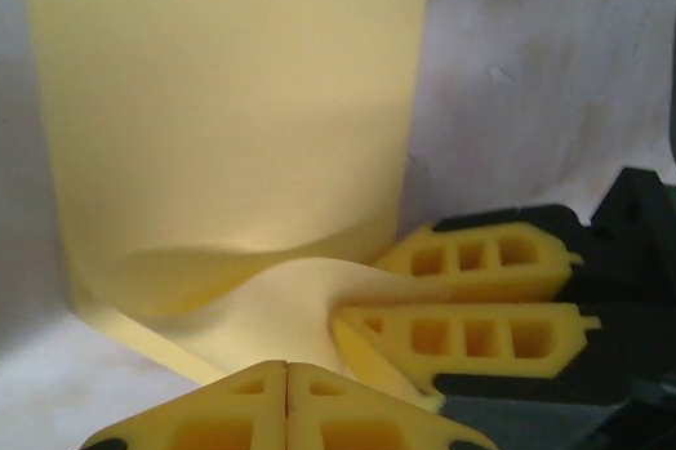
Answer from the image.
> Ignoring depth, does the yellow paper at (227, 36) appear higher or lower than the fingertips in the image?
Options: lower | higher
higher
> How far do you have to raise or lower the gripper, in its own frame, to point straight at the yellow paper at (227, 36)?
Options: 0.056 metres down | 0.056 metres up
0.056 metres up
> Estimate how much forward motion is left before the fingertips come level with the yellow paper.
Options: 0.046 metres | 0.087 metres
0.046 metres
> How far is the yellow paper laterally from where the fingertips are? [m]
0.013 metres left.
